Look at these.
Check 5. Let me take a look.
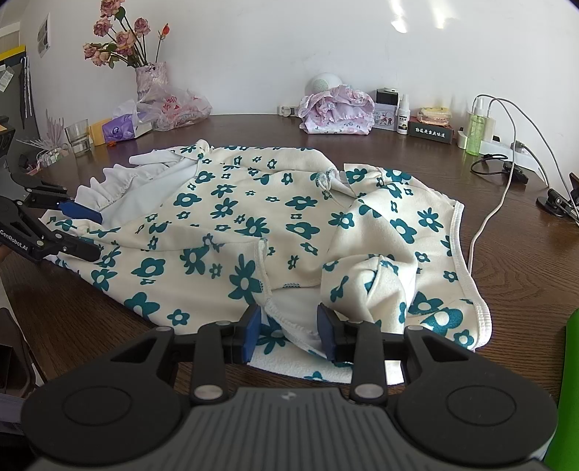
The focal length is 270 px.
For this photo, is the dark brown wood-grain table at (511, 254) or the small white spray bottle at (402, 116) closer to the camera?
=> The dark brown wood-grain table
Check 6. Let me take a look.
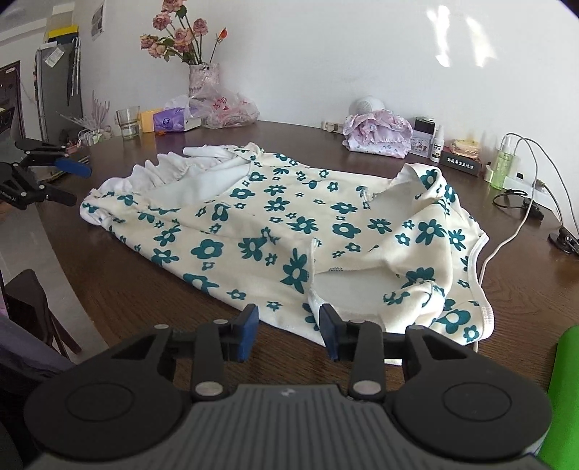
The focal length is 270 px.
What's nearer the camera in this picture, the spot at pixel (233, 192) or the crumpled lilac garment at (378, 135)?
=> The spot at pixel (233, 192)
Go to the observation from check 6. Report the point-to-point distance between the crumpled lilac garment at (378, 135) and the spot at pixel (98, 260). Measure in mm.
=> About 582 millimeters
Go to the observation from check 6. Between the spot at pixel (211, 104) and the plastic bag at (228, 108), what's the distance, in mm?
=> About 59 millimeters
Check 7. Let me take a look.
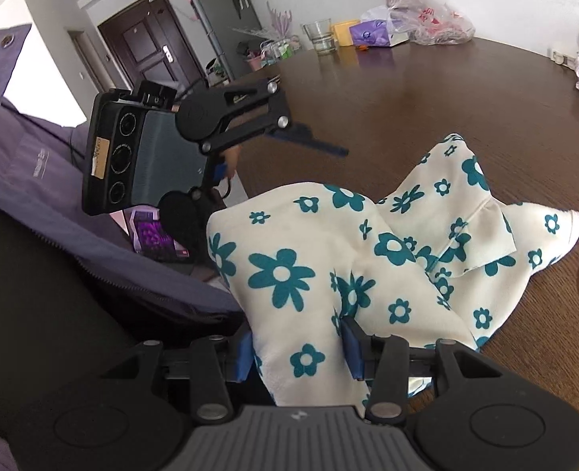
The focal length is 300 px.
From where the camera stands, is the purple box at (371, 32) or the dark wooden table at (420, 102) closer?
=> The dark wooden table
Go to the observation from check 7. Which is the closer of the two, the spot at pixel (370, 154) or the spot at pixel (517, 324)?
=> The spot at pixel (517, 324)
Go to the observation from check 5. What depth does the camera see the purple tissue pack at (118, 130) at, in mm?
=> About 680 millimeters
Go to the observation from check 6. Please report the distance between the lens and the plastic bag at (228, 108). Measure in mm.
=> About 815 millimeters
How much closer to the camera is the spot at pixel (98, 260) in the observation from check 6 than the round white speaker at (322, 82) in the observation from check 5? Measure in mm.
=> 392 millimeters
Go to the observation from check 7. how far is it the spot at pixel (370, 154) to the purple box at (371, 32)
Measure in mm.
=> About 598 millimeters
